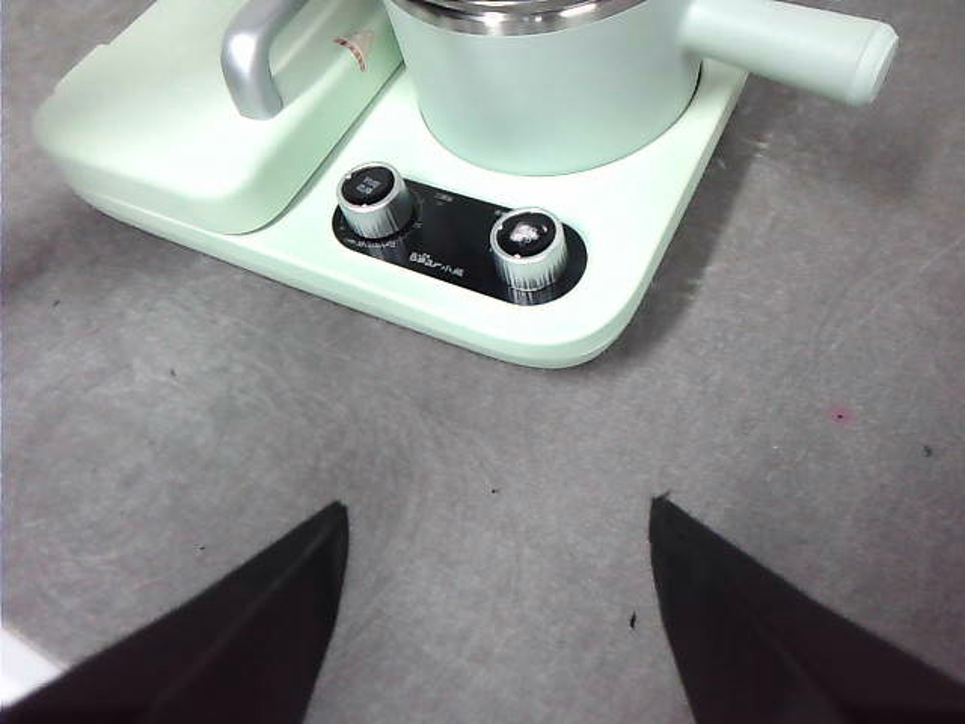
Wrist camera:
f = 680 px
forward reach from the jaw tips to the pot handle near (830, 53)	18.8 centimeters
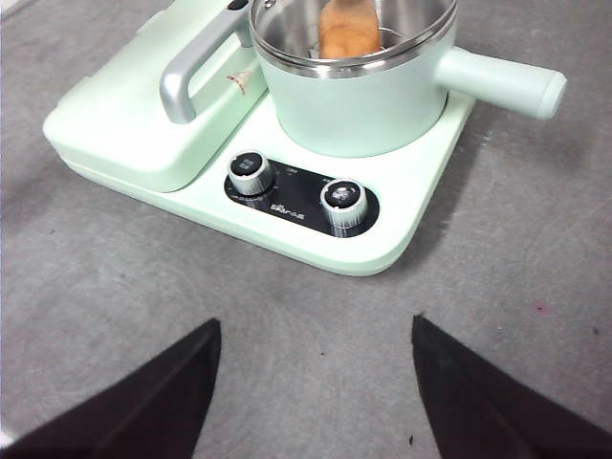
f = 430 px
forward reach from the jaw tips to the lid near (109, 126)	27.9 centimeters
